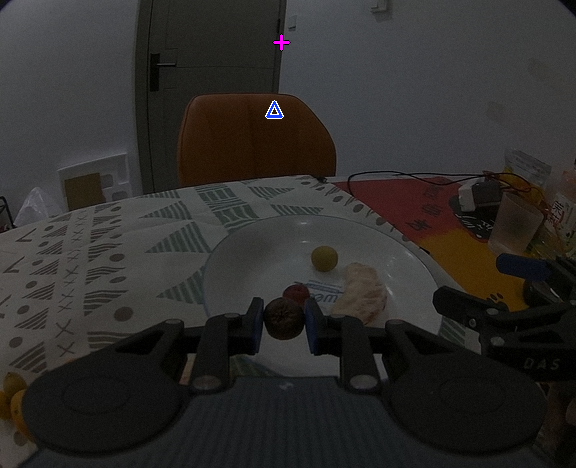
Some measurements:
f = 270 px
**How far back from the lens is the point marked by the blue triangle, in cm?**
72.0

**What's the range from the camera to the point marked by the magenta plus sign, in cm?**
135.7

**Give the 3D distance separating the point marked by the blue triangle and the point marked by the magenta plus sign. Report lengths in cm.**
107.5

